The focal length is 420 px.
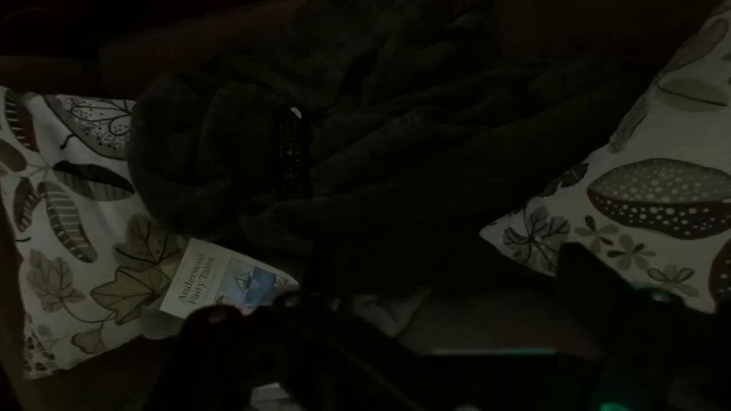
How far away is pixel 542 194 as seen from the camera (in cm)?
61.2

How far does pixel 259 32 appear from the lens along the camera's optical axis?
0.694 meters

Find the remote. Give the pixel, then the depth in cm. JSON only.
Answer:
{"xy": [292, 154], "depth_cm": 67.9}

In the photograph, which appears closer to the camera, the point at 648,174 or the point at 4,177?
the point at 648,174

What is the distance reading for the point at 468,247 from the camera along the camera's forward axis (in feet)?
2.339

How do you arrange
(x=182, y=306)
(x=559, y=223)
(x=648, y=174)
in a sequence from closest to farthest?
(x=648, y=174) → (x=559, y=223) → (x=182, y=306)

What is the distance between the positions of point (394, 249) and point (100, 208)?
457 millimetres

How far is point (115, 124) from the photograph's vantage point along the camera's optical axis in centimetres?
65.6

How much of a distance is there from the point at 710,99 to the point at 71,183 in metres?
0.820

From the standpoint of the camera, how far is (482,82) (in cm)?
62.1

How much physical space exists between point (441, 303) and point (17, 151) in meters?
0.704

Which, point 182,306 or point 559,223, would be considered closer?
point 559,223

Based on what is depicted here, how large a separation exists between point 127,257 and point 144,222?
60 millimetres

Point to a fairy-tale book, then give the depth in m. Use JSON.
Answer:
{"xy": [223, 279], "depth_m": 0.659}

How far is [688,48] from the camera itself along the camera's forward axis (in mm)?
500

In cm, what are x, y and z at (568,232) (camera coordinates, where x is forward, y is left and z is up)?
(55.9, -26.8, -3.3)

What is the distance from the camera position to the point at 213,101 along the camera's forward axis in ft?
2.142

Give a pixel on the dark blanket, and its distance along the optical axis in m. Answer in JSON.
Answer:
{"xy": [411, 148], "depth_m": 0.613}

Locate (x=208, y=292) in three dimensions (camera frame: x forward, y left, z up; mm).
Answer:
(658, 249, -133)

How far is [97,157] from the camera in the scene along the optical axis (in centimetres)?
62.6
